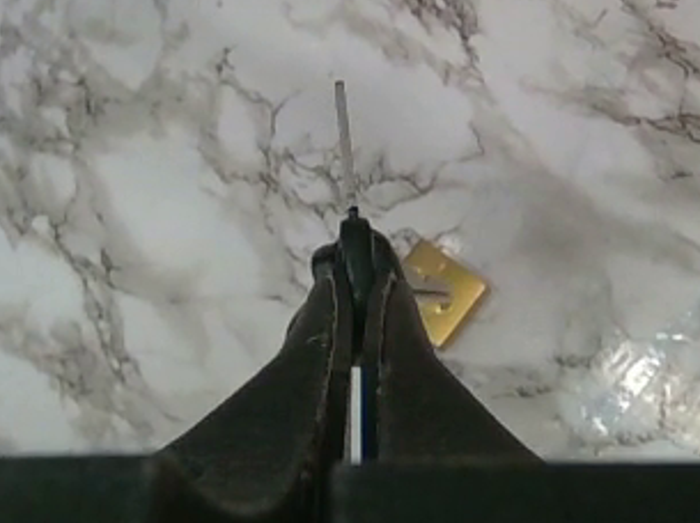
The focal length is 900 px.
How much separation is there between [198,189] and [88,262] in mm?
67

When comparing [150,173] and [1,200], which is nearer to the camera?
[150,173]

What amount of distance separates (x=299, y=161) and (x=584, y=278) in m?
0.147

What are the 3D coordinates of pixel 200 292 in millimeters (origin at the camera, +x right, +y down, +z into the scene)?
(-68, 14, 420)

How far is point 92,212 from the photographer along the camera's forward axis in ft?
1.525

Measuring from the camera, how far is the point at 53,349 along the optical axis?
0.444 meters

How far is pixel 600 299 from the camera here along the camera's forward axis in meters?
0.343

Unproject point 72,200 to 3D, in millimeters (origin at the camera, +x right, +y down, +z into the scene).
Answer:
(-143, -32, 473)

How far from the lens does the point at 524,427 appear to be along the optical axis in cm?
33.9

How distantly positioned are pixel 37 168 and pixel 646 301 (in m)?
0.327

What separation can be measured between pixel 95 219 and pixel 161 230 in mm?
43

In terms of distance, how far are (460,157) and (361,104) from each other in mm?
60

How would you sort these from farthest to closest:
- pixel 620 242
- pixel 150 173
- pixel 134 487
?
pixel 150 173
pixel 620 242
pixel 134 487

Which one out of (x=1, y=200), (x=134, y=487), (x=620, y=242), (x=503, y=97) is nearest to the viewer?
(x=134, y=487)

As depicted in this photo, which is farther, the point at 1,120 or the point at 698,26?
the point at 1,120

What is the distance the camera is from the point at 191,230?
0.435 meters

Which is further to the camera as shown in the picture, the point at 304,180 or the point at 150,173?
the point at 150,173

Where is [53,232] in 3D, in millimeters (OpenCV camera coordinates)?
(-151, -15, 471)

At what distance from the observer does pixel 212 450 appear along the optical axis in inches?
3.31

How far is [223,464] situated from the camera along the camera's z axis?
81mm

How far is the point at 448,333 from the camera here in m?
0.355

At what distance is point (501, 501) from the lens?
0.111 feet

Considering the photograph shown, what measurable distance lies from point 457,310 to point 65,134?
256 millimetres
